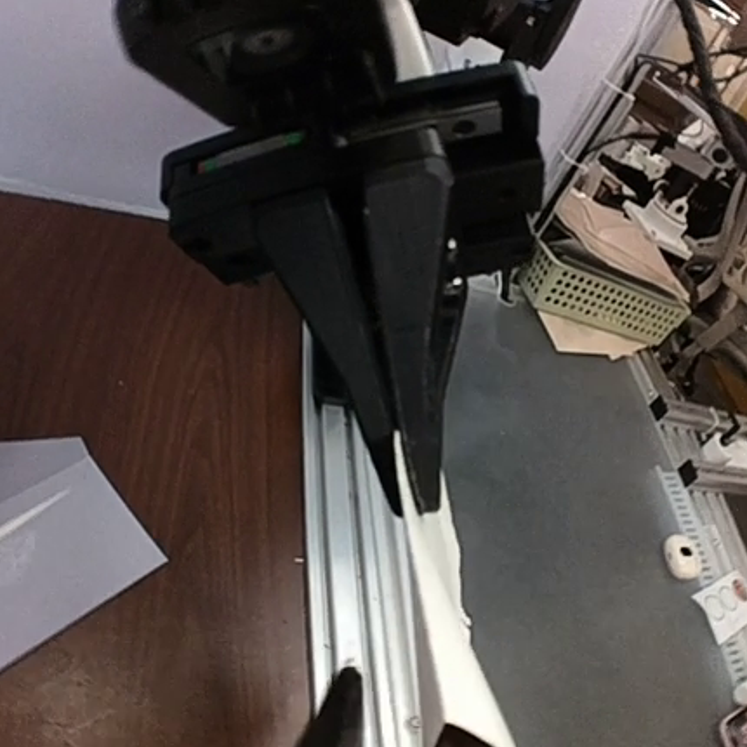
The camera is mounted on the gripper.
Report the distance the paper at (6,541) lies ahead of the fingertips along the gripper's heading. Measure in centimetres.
Around 21.0 centimetres forward.
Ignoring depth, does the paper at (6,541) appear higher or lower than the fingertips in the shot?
The paper at (6,541) is higher in the shot.
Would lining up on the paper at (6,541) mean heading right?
No
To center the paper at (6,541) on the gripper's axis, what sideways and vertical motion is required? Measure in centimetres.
It's 28.1 centimetres left and 15.8 centimetres down in the gripper's frame.
